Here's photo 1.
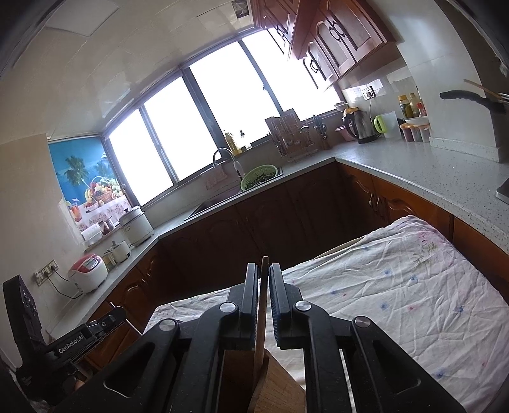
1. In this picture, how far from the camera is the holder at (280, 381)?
0.4 ft
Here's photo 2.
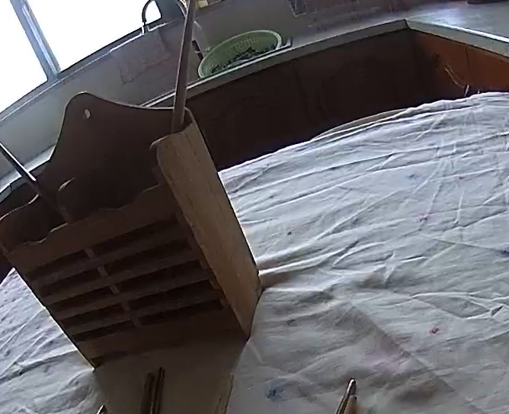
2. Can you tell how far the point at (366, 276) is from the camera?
1.0 ft
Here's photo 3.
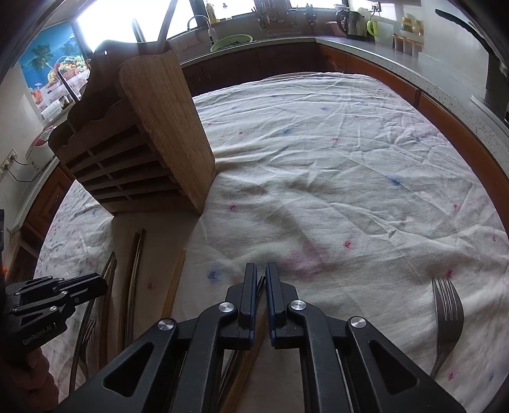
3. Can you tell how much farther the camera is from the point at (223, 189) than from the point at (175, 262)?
0.1 ft
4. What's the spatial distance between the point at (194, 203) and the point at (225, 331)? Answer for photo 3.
0.4 ft
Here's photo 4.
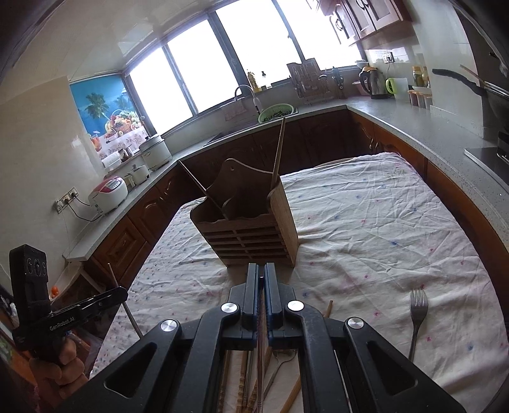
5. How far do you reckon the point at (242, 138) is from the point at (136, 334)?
4.4 ft
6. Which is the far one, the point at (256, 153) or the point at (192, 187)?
The point at (192, 187)
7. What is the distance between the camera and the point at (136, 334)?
1.0 ft
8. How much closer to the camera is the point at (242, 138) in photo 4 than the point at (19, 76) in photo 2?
2.6 ft
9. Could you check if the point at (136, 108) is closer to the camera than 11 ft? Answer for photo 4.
Yes
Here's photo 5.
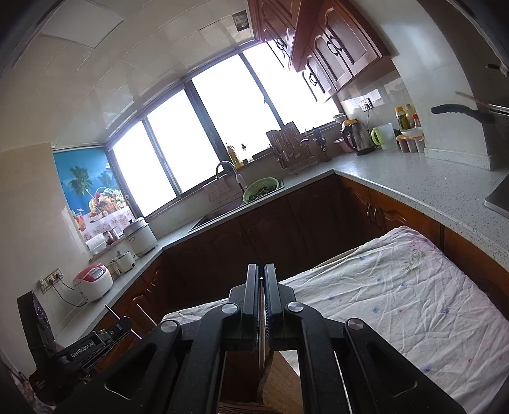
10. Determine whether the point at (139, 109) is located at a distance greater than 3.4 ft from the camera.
Yes
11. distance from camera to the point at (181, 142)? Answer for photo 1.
6.1 ft
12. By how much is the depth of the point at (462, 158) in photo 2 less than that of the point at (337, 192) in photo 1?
2.5 ft
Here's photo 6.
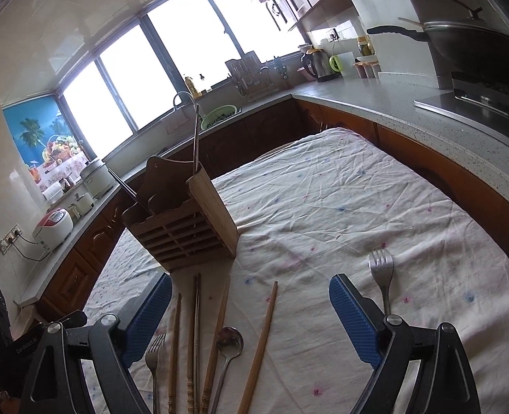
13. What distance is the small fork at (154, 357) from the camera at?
0.7 ft
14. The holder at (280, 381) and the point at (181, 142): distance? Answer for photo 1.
7.1 ft
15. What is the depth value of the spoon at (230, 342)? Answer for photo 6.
0.6 ft
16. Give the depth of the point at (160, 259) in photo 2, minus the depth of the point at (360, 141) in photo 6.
-0.6 ft
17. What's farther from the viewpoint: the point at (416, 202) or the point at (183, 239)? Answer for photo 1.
The point at (183, 239)
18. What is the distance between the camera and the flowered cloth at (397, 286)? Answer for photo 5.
0.9 ft
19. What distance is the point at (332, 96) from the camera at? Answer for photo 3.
0.8 ft
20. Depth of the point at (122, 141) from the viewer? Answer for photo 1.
6.1 ft
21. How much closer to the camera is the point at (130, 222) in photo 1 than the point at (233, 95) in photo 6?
0.8 ft
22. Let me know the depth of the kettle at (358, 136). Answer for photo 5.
3.7 ft
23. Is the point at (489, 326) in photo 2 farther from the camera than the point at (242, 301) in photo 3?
Yes
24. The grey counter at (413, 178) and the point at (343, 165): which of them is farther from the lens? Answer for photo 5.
The point at (343, 165)
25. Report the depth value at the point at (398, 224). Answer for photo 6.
0.8 ft
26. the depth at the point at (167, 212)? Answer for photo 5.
6.5 ft
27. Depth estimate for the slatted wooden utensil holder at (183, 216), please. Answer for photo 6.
0.9 ft
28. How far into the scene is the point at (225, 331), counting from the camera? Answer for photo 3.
0.2 ft
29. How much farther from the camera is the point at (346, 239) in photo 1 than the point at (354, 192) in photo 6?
3.2 ft
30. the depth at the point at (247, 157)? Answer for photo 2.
4.9 ft
